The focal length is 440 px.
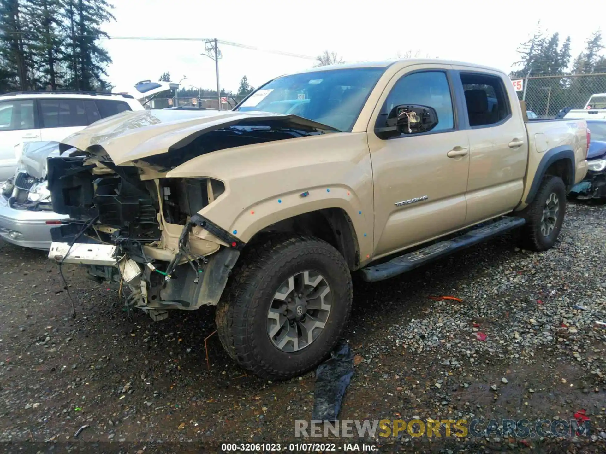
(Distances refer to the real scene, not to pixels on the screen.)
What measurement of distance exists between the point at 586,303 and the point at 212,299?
326 cm

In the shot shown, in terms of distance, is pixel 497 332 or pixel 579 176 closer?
pixel 497 332

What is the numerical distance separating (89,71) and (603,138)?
25.9 metres

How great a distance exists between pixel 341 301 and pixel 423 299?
51.3 inches

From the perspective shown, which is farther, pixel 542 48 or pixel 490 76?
pixel 542 48

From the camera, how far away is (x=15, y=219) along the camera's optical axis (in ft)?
14.7

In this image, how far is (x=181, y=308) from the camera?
2.45m

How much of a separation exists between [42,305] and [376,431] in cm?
316

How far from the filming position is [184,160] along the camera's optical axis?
2.42 meters

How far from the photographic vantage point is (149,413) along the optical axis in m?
2.50

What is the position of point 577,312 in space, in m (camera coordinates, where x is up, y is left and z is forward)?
(-0.71, -2.27, 3.61)

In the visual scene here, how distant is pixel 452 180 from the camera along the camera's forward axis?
362cm

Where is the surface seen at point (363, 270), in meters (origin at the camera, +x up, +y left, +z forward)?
(-0.32, -0.44, 3.19)

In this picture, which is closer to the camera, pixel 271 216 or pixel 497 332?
pixel 271 216

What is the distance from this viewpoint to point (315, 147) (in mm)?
2715

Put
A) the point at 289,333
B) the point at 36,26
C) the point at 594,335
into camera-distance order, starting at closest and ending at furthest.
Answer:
the point at 289,333 → the point at 594,335 → the point at 36,26

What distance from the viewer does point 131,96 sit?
9.07 metres

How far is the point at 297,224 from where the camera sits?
3029mm

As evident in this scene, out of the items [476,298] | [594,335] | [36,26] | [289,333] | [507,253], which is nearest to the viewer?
[289,333]

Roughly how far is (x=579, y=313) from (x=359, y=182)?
226 centimetres

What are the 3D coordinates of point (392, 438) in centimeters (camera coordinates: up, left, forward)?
(-112, -47, 230)

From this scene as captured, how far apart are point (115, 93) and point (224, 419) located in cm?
835

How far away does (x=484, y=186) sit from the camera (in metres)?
4.02
